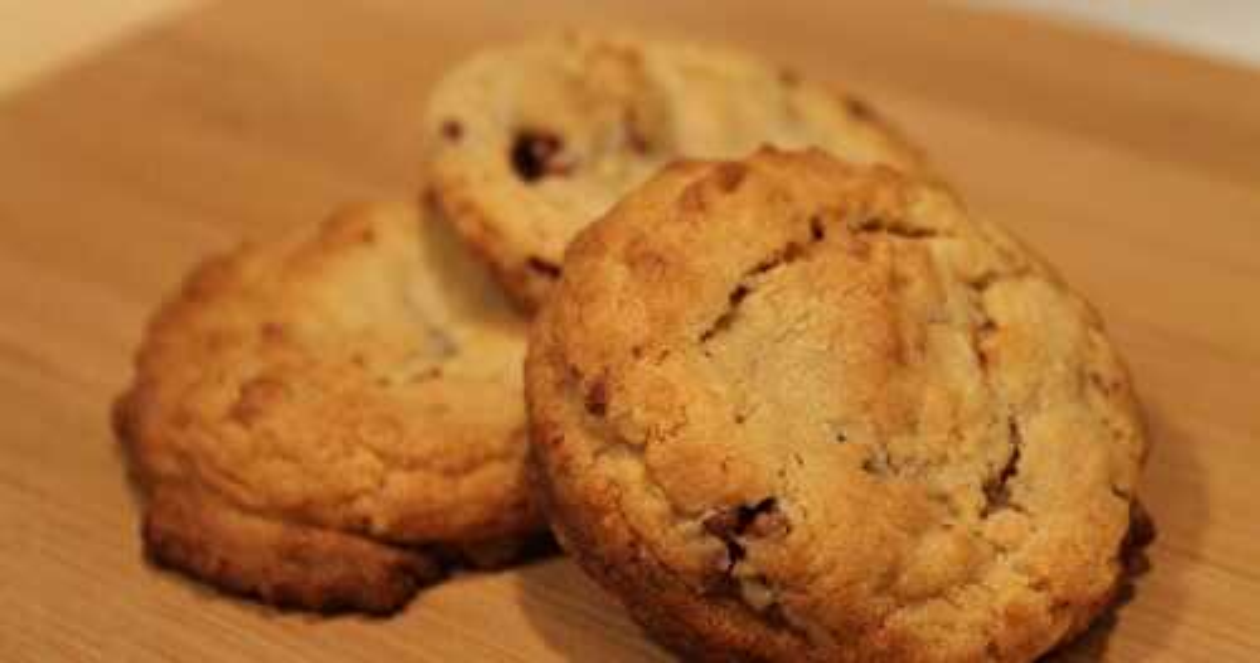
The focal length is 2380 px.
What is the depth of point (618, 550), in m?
0.302
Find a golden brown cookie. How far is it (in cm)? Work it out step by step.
Position in the image: (611, 134)
Edge pixels: (429, 170), (863, 104)
Size in the image = sqrt((863 - 429)^2 + (170 - 104)^2) = 439 px
Physical size: about 6.7 cm
Depth = focal length * physical size / size in the image = 2380 * 6.7 / 439 = 36.3 cm
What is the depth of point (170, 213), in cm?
41.6
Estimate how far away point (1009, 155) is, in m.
0.432
